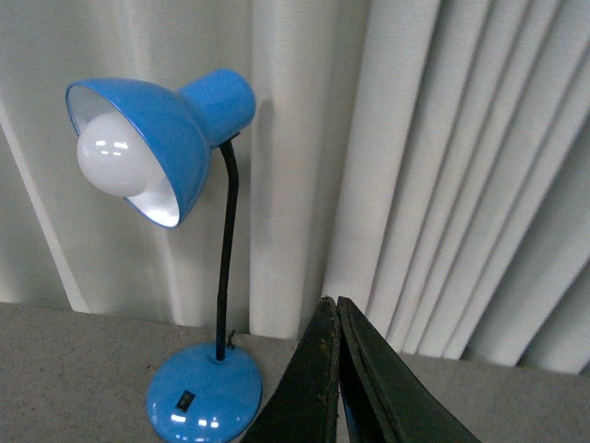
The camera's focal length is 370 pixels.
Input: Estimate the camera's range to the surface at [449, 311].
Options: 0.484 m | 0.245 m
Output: 0.484 m
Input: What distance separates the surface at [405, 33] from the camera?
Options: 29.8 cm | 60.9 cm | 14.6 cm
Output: 29.8 cm
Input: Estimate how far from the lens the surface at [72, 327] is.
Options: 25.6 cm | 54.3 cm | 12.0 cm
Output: 54.3 cm
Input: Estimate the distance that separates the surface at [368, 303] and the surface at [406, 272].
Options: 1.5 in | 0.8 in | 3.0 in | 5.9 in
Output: 3.0 in
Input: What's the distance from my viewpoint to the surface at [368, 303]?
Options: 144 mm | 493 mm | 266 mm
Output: 493 mm
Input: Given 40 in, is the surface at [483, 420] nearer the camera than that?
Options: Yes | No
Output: Yes
